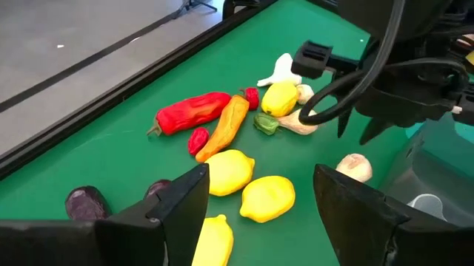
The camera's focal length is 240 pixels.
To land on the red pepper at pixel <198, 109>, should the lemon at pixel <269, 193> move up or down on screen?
up
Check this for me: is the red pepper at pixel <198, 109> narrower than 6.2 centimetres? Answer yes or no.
Yes.
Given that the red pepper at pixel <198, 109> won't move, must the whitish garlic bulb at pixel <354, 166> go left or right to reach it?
left
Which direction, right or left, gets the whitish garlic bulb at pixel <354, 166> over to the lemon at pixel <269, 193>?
left
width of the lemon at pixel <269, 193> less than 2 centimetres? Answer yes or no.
No.
